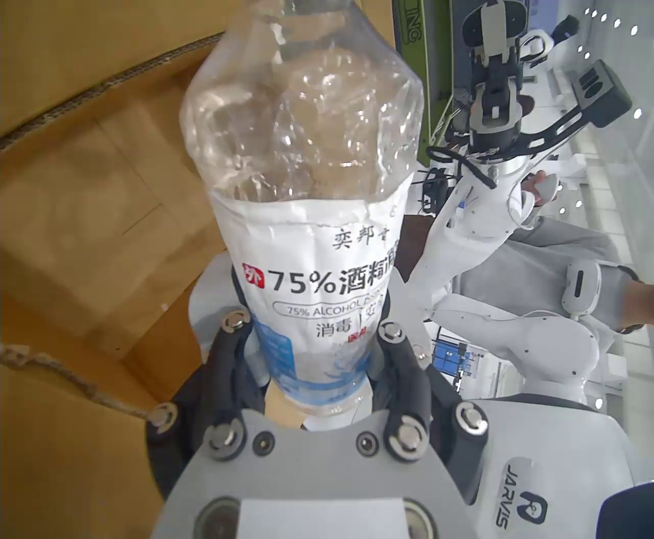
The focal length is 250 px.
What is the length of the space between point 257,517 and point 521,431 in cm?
44.5

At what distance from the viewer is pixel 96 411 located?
156mm

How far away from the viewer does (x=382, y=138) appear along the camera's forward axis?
0.206ft

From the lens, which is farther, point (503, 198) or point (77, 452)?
point (503, 198)

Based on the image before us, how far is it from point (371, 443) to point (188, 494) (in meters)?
0.043

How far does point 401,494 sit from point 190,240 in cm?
37.5

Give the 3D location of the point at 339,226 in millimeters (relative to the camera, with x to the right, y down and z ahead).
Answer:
(5, -12, 62)

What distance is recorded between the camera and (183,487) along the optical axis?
0.166 ft

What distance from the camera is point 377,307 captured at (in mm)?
87

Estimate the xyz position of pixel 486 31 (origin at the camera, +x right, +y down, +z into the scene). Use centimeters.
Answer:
(17.5, -25.1, 22.8)

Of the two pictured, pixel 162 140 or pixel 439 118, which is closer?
pixel 162 140

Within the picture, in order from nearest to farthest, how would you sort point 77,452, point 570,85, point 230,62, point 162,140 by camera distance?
point 230,62, point 77,452, point 162,140, point 570,85

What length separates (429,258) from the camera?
496mm

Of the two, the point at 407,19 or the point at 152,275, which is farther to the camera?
the point at 407,19

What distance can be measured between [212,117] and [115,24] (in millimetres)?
130

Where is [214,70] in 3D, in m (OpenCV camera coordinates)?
(-0.028, -0.054, 0.063)

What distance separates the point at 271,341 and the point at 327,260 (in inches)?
1.64

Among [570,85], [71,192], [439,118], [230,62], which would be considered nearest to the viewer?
[230,62]

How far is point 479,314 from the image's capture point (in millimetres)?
515

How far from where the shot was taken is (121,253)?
11.14 inches

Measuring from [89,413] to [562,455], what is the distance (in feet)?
1.640

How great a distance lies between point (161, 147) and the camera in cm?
29.4

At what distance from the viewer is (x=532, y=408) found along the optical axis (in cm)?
34.3
